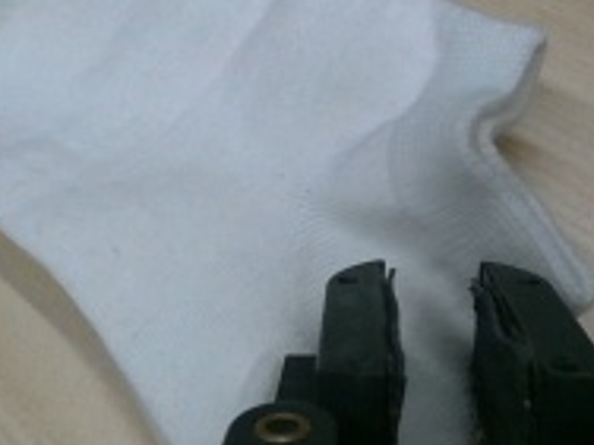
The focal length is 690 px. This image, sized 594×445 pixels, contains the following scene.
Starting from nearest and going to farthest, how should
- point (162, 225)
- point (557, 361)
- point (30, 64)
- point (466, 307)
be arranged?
point (557, 361), point (466, 307), point (162, 225), point (30, 64)

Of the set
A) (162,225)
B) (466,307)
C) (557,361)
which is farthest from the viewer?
(162,225)

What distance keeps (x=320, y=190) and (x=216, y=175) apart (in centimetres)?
2.1

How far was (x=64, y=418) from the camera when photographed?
12.3 cm

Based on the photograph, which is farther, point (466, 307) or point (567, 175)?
point (567, 175)

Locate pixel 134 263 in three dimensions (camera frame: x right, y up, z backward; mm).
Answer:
(-26, -7, -115)

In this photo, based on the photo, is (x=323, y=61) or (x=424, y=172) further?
(x=323, y=61)

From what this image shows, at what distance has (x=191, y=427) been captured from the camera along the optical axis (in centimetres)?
9.7

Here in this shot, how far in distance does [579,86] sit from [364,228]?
0.193ft

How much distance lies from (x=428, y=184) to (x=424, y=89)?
22 millimetres

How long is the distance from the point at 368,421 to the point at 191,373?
3.5 centimetres

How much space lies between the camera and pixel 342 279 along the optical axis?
9.1 centimetres

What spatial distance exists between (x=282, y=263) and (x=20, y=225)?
2.16 inches

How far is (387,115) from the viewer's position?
0.119 m

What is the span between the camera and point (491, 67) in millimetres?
113

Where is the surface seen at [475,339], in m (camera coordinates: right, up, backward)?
(0.024, -0.016, -0.089)

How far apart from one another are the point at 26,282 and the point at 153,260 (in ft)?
0.120

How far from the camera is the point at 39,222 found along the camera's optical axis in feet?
0.423

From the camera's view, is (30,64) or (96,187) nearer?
(96,187)

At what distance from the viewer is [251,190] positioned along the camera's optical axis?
0.391 feet

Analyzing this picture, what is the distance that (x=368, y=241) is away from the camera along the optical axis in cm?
10.7

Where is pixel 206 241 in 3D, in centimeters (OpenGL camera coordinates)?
(-1.4, -0.3, -11.5)

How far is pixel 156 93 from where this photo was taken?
0.142 m
